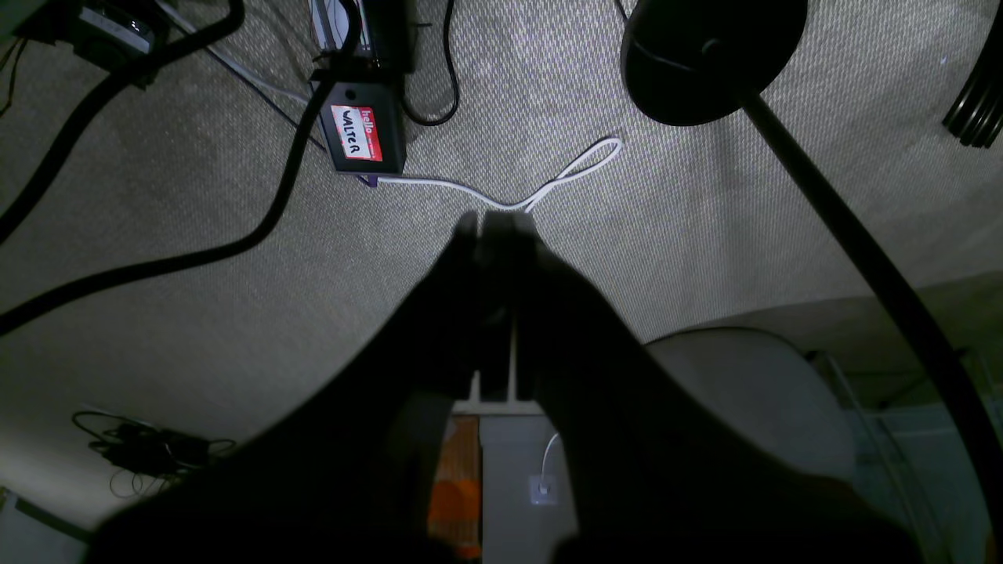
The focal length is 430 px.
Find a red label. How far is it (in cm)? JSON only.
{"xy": [360, 133], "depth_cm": 54.9}
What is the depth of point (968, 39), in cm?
54.7
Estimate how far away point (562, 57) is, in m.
0.553
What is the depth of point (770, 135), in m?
0.404
